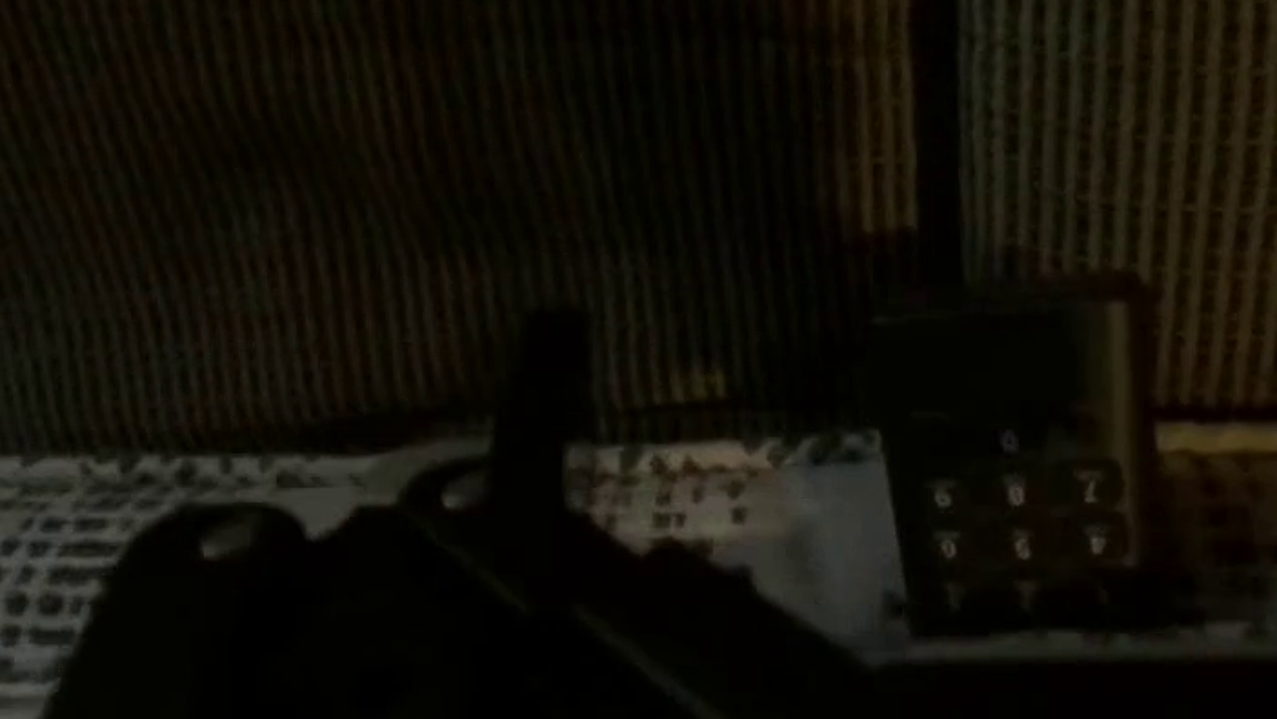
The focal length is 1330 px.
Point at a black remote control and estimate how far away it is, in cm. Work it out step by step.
Location: (1010, 375)
Endpoints: (1007, 294), (1021, 629)
Size in the image = √((1021 − 1007)² + (629 − 294)²) = 335 px
Actual size ≈ 6.2 cm
Distance = focal length × actual size / size in the image = 1330 × 6.2 / 335 = 24.6 cm
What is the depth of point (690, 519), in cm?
28.6
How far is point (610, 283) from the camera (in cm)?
32.2
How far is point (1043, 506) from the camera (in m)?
0.237
